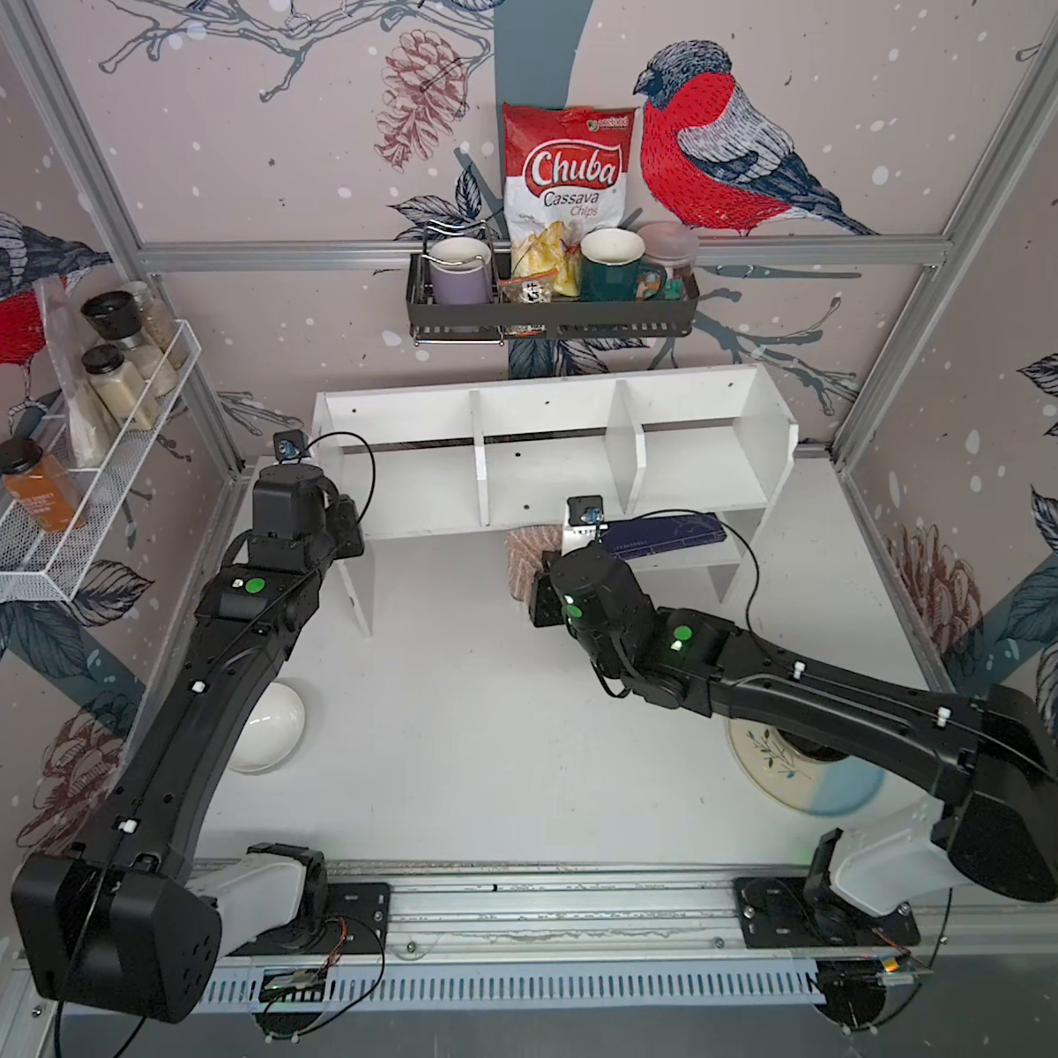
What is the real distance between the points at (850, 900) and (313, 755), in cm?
65.2
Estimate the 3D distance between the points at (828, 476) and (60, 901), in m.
1.243
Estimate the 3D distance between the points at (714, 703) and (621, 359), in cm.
75.0
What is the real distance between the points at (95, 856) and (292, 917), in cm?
30.5
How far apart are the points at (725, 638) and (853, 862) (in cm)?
27.9
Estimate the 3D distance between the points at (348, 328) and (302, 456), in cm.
49.0
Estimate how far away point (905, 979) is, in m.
0.690
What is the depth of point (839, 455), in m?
1.252
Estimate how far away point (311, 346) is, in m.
1.102
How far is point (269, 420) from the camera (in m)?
1.217
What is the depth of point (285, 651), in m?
0.540
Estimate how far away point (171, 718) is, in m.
0.457
